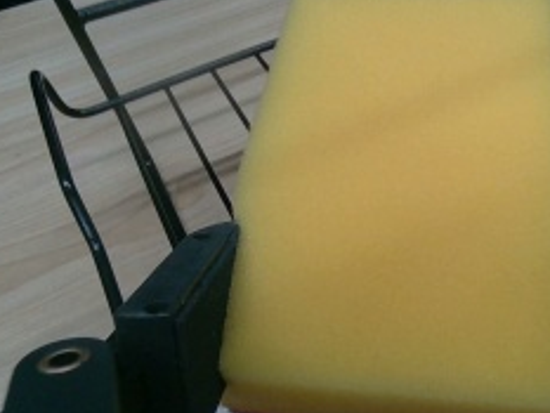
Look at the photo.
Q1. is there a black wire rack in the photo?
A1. yes, there's a black wire rack on the left.

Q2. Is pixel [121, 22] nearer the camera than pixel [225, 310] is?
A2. nope

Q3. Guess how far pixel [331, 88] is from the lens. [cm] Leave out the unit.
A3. 9.9

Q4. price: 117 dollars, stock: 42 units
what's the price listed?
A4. 117 dollars

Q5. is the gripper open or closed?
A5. it's hard to tell, since only one side of the gripper is clearly visible.

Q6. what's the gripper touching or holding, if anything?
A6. it looks to be up against a big yellow foam block.

